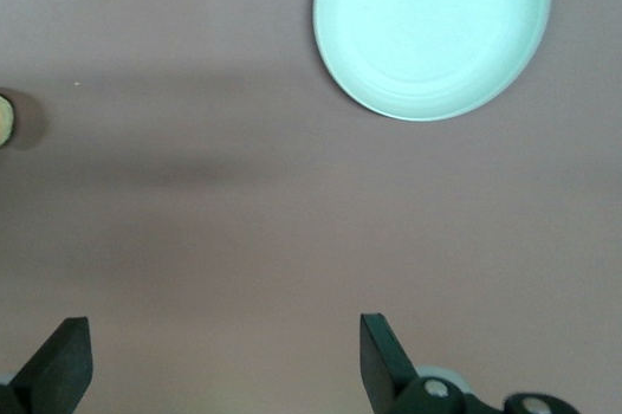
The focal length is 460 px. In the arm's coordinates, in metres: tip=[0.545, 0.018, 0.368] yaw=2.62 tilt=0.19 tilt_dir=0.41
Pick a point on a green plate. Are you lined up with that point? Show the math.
Green plate: at (431, 0)
Where the gripper would land: (279, 123)
Error right in the picture: about 0.155 m
Error up in the picture: about 0.131 m
Picture right, in the arm's axes = (cos(yaw), sin(yaw)) = (cos(2.62), sin(2.62)) = (-0.867, 0.498)
Picture up, in the arm's axes = (-sin(yaw), cos(yaw)) = (-0.498, -0.867)
Move = error right * picture right + error up * picture up = 0.155 * (-0.867, 0.498) + 0.131 * (-0.498, -0.867) = (-0.200, -0.036) m
New position = tip + move = (0.545, 0.018) + (-0.200, -0.036) = (0.345, -0.018) m
Length of the move = sqrt((-0.200)^2 + (-0.036)^2) = 0.203 m
Lined up (within 0.02 m)? 0.203 >= 0.02, so no
